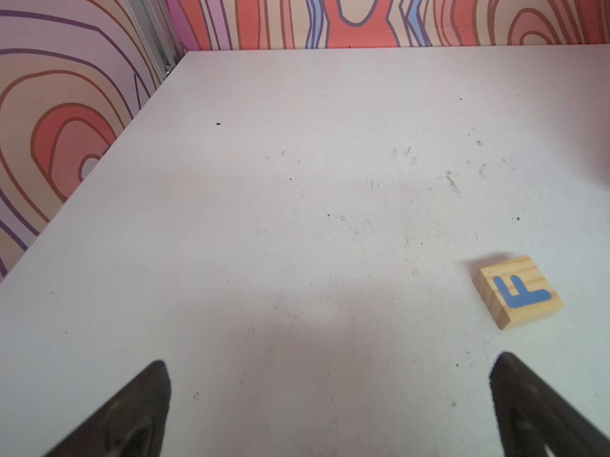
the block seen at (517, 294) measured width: 3.3 centimeters.
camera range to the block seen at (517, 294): 15.9 centimeters.
